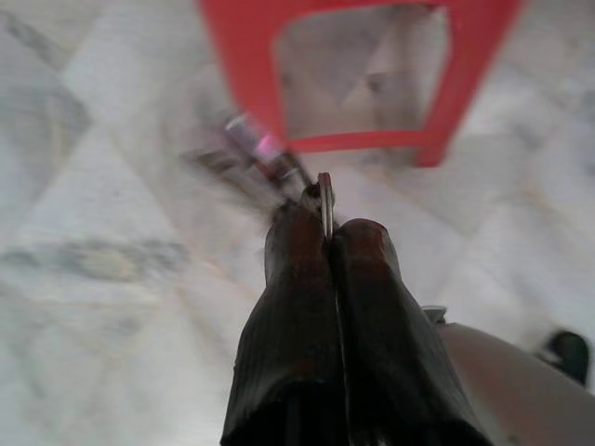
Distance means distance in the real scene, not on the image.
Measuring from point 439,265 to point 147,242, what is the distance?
1.766 feet

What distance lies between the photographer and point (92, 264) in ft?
2.431

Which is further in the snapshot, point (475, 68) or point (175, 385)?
point (175, 385)

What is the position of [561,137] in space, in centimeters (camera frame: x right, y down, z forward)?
(45.4, -14.7, 65.1)

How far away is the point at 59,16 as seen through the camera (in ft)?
2.847

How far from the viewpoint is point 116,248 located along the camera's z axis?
734 mm

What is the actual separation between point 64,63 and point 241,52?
0.750 metres

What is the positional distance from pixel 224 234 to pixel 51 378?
1.477 ft

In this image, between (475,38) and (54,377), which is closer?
(475,38)

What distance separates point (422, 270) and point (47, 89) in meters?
0.893

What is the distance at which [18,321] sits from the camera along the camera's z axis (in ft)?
2.515

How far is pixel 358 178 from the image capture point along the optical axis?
2.237 feet

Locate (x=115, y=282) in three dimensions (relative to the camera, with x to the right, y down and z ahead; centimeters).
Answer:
(-35.2, 11.4, 72.5)

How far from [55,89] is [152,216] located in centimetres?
41.1

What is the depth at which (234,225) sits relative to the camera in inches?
27.58

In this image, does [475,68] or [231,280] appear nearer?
[475,68]

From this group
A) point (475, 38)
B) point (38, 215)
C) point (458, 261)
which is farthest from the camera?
point (38, 215)

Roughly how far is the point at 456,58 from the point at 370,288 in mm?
356

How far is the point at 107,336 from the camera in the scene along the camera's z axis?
718mm

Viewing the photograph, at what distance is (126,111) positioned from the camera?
0.815 m

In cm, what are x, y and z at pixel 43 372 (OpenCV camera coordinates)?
(-50.5, 29.5, 74.6)

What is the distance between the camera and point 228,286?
69.2 cm

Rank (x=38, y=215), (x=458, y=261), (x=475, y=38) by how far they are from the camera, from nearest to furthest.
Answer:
(x=475, y=38) < (x=458, y=261) < (x=38, y=215)
